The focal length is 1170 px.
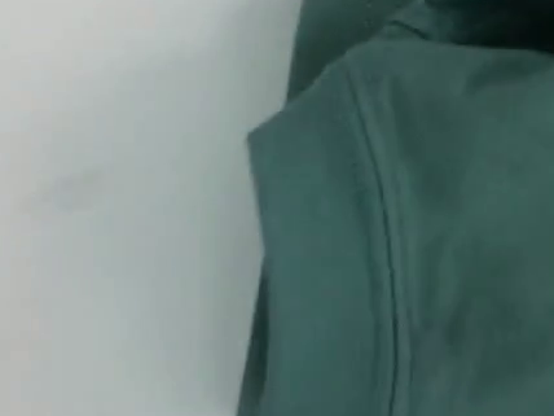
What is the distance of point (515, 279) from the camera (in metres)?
0.252

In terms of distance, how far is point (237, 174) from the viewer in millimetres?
273

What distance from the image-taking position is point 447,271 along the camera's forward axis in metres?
0.253

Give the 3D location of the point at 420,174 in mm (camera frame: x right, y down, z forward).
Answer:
(31, -7, 253)

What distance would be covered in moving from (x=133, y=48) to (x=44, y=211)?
4.4 centimetres

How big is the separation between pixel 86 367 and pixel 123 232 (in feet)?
0.112

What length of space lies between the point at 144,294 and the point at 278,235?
0.039m

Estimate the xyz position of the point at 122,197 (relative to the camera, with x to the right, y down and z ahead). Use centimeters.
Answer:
(-3.5, -0.2, 27.9)

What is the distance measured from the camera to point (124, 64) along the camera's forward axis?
274 millimetres

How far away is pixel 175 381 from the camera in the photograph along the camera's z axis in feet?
0.925

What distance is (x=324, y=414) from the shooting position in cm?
26.1

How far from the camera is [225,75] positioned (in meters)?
0.270

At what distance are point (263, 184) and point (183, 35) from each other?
39mm

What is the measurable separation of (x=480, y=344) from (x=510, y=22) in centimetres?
7.2

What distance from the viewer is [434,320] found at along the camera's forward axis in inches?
9.98

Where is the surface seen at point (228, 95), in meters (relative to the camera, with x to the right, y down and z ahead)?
(-0.011, -0.026, 0.271)

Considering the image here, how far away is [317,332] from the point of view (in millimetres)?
260

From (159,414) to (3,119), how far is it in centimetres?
7.8
